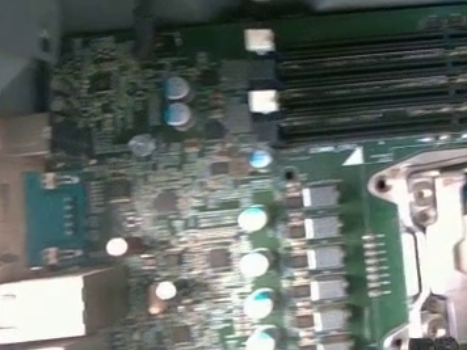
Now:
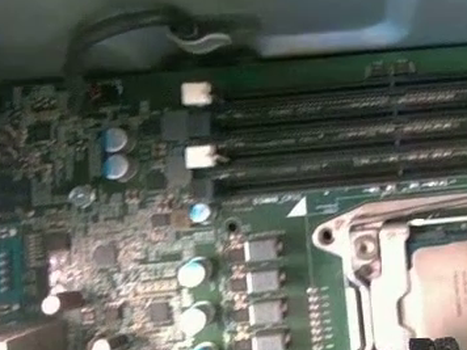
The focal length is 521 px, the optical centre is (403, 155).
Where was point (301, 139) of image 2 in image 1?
[356, 89]
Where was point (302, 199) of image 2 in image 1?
[357, 149]
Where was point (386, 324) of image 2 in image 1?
[443, 269]
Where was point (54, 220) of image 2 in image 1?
[115, 169]
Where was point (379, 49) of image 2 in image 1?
[432, 3]
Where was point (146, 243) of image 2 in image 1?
[205, 190]
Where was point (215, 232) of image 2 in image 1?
[273, 180]
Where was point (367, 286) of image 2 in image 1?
[424, 232]
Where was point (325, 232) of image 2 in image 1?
[380, 181]
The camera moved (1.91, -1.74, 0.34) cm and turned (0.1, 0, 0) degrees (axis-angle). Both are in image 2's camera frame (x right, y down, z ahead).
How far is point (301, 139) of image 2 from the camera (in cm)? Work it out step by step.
Match in image 1: (356, 89)
Lens distortion: small
Without the rotation = (356, 89) rotated by (-0.1, 0, 0) degrees = (356, 90)
Shift in x = 356 - 301 = 55 px
Pixels from centre = 356 - 403 = -47 px
Depth = (focal length * move right - pixels from centre * move ahead) / shift = (521 * 1.91 - (-47) * 0.34) / 55 = (995.11 - (-15.98)) / 55 = 1011.09 / 55 = 18.4 cm
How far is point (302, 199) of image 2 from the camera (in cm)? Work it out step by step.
Match in image 1: (357, 149)
Lens distortion: small
Without the rotation = (357, 149) rotated by (-0.1, 0, 0) degrees = (357, 150)
Shift in x = 357 - 302 = 55 px
Pixels from centre = 357 - 403 = -46 px
Depth = (focal length * move right - pixels from centre * move ahead) / shift = (521 * 1.91 - (-46) * 0.34) / 55 = (995.11 - (-15.64)) / 55 = 1010.75 / 55 = 18.4 cm
